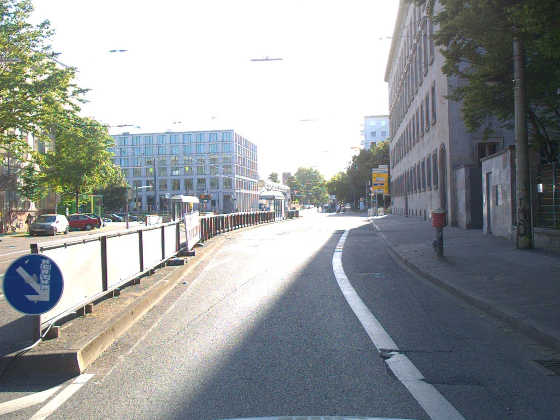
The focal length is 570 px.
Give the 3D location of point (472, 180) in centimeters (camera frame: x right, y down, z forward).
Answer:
(982, -142, 2858)

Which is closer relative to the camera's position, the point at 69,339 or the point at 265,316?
the point at 69,339

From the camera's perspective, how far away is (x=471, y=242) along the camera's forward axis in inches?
721

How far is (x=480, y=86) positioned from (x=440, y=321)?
11.4 meters

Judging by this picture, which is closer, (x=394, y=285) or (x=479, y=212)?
(x=394, y=285)

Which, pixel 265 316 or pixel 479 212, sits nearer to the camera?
pixel 265 316

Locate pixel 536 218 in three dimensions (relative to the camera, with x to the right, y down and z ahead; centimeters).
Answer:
(861, 28, 1881)

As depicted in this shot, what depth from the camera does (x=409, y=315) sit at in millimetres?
7940

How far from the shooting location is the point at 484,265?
1218 cm

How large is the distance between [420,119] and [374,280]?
3494 centimetres

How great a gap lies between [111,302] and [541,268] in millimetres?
8285

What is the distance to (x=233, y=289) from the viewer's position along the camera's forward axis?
1065 centimetres

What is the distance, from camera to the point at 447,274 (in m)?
11.4

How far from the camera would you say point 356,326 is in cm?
731

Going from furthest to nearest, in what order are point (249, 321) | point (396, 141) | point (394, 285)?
1. point (396, 141)
2. point (394, 285)
3. point (249, 321)

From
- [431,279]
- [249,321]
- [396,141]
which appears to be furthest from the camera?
[396,141]

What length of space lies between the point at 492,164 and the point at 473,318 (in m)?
16.5

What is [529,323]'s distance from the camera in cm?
711

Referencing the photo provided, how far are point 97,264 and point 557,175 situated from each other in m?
16.6

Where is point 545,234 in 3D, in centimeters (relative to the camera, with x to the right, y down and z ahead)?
(770, 67, 1619)

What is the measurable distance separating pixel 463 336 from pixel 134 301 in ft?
14.7

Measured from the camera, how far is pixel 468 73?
57.7 ft

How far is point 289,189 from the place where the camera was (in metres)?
70.4
